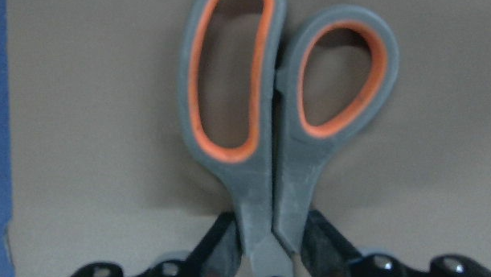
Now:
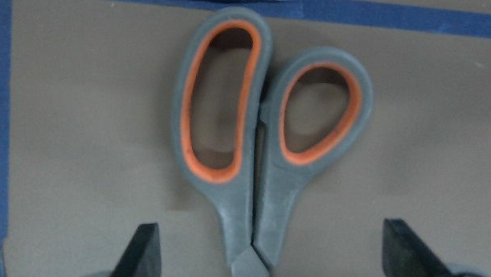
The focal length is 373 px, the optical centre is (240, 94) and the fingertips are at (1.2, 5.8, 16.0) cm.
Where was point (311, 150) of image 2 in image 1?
[333, 120]
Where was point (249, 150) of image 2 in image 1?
[266, 123]
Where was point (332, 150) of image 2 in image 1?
[356, 119]
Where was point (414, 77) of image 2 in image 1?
[447, 29]
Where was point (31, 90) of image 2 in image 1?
[30, 55]
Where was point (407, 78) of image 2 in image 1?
[439, 31]
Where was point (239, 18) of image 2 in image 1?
out of view
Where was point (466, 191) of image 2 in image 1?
out of view
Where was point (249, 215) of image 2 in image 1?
[269, 196]
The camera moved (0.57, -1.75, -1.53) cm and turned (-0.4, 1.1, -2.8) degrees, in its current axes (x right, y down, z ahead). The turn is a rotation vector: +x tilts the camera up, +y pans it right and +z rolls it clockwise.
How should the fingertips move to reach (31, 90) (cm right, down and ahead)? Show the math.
Match in image 1: (30, 55)
Lens distortion: small
Without the rotation = (30, 55) rotated by (0.4, -1.1, 2.8) degrees = (23, 41)
Disparity in y = 41 − 90 = -49 px
Pixels from centre = 41 − 94 = -53 px
Depth = (focal length × move down − pixels from centre × move ahead) ÷ disparity = (373 × (-1.75) − (-53) × (-1.53)) ÷ (-49) = (-652.75 − 81.09) ÷ (-49) = -733.84 ÷ (-49) = 15.0 cm
Right of the camera = (x − centre x) × depth ÷ focal length = (31 − 240) × 15.0 ÷ 373 = -8.4 cm
Down from the camera = (y − centre y) × depth ÷ focal length = (90 − 94) × 15.0 ÷ 373 = -0.2 cm
Offset = (right, down, depth) − fingertips = (-8.4, -0.2, 15.0) − (1.2, 5.8, 16.0) = (-9.6, -6.0, -1.0) cm
Between the fingers? no
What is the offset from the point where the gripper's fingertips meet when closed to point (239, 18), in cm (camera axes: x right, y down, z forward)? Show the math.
Match in image 1: out of view, so can't triangulate
Depth by eye ≈ 14.8 cm
Right of the camera = (x − centre x) × depth ÷ focal length = (239 − 240) × 14.8 ÷ 373 = 0.0 cm
Down from the camera = (y − centre y) × depth ÷ focal length = (18 − 94) × 14.8 ÷ 373 = -3.0 cm
Offset = (right, down, depth) − fingertips = (0.0, -3.0, 14.8) − (1.2, 5.8, 16.0) = (-1.2, -8.8, -1.2) cm
Between the fingers? no
